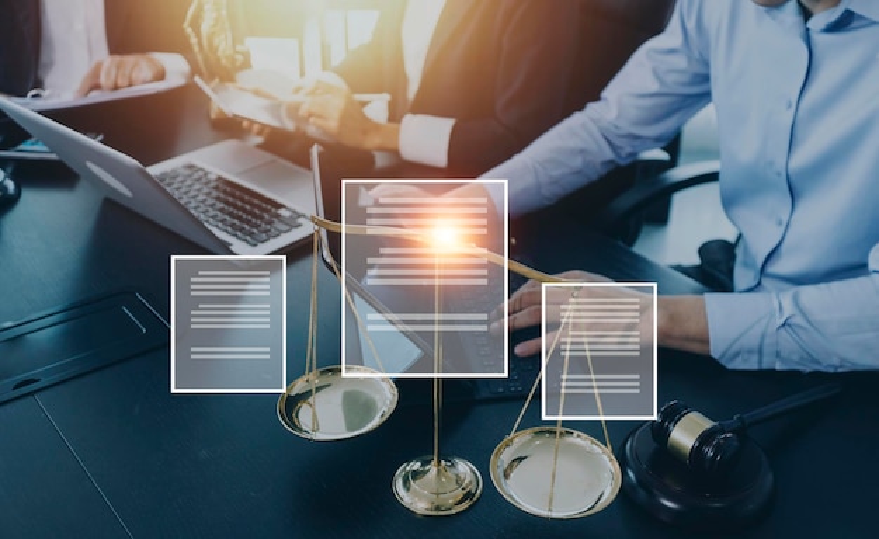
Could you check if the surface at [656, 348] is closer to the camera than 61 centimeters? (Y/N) N
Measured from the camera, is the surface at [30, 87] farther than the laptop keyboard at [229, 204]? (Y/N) Y
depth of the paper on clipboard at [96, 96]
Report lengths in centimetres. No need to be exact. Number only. 154
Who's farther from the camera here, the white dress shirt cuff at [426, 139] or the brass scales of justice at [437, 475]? white dress shirt cuff
